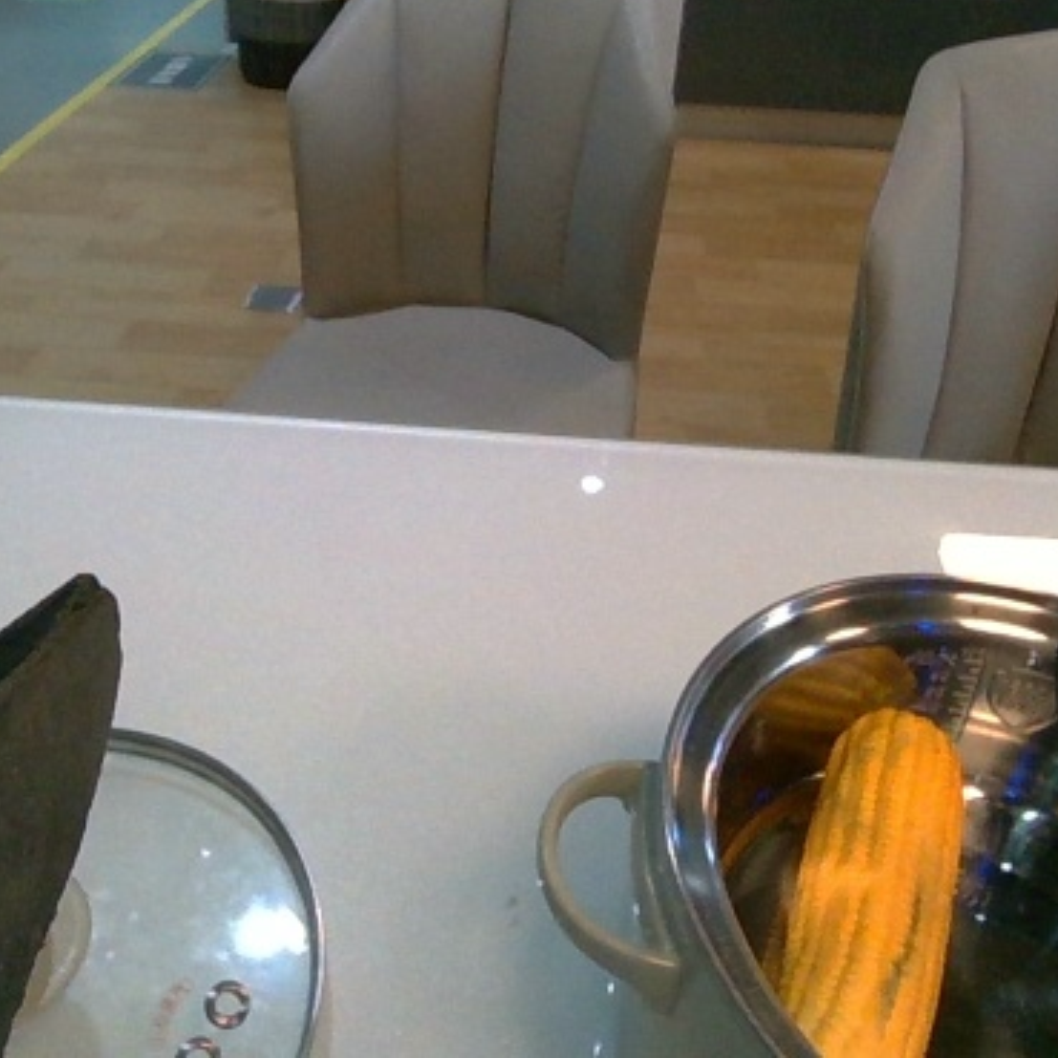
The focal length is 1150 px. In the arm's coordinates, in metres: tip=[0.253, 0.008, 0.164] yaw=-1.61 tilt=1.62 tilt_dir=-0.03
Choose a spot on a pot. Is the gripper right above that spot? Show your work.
Pot: at (1045, 979)
Spot straight below the gripper: below the picture
Gap right in the picture: about 0.202 m
Gap up in the picture: about 0.182 m
Picture right, in the arm's axes = (cos(yaw), sin(yaw)) = (cos(-1.61), sin(-1.61)) = (-0.039, -0.999)
Picture up, in the arm's axes = (-sin(yaw), cos(yaw)) = (0.999, -0.039)
Move = gap right * picture right + gap up * picture up = 0.202 * (-0.039, -0.999) + 0.182 * (0.999, -0.039) = (0.174, -0.209) m
New position = tip + move = (0.253, 0.008) + (0.174, -0.209) = (0.427, -0.201) m
Distance to move = sqrt(0.174^2 + (-0.209)^2) = 0.272 m
Lined up (within 0.02 m)? 0.272 >= 0.02, so no
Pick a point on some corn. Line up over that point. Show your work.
Corn: at (867, 921)
Spot straight below the gripper: below the picture
Gap right in the picture: about 0.124 m
Gap up in the picture: about 0.165 m
Picture right, in the arm's axes = (cos(yaw), sin(yaw)) = (cos(-1.61), sin(-1.61)) = (-0.039, -0.999)
Picture up, in the arm's axes = (-sin(yaw), cos(yaw)) = (0.999, -0.039)
Move = gap right * picture right + gap up * picture up = 0.124 * (-0.039, -0.999) + 0.165 * (0.999, -0.039) = (0.160, -0.130) m
New position = tip + move = (0.253, 0.008) + (0.160, -0.130) = (0.413, -0.122) m
Distance to move = sqrt(0.160^2 + (-0.130)^2) = 0.206 m
Lined up before the move (within 0.02 m)? 0.206 >= 0.02, so no
